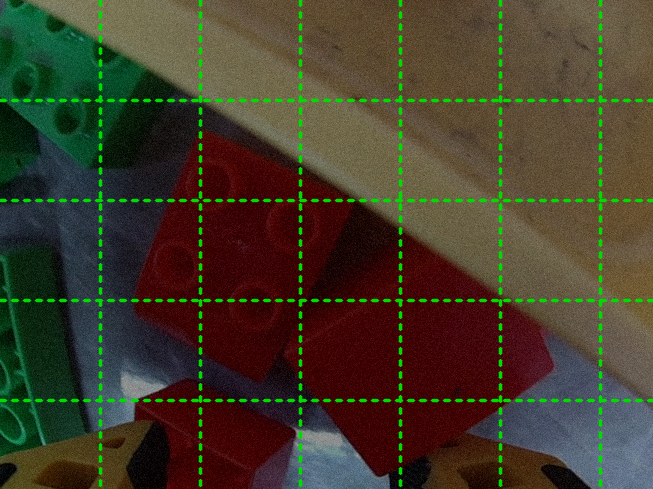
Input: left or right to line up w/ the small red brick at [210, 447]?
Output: Left
